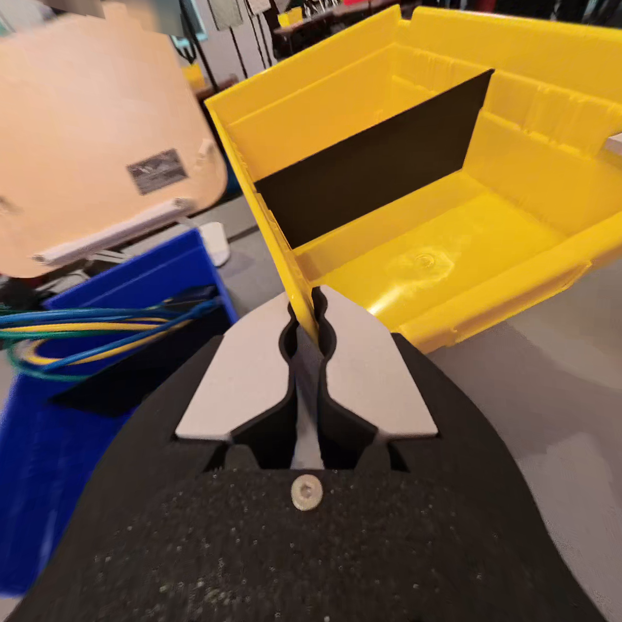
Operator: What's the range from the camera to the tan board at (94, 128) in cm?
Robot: About 33.0 cm
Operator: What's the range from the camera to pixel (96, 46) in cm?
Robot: About 30.9 cm
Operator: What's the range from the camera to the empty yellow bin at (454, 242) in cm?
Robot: About 21.9 cm
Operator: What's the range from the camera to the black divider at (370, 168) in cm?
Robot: About 21.5 cm
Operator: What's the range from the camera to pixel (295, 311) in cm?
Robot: About 11.2 cm
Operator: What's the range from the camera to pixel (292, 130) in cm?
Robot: About 29.1 cm
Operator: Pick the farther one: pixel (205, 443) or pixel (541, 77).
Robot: Pixel (541, 77)
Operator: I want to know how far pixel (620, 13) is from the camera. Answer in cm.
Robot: About 128.4 cm
